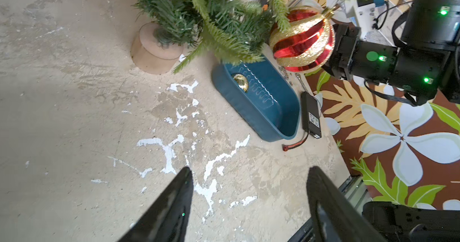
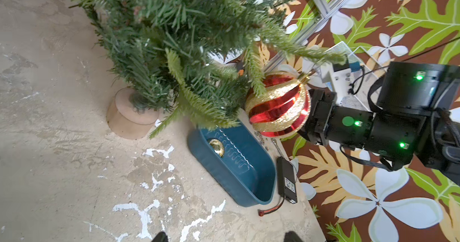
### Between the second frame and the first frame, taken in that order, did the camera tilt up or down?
down

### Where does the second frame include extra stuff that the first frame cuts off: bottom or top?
top

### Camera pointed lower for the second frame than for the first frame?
no

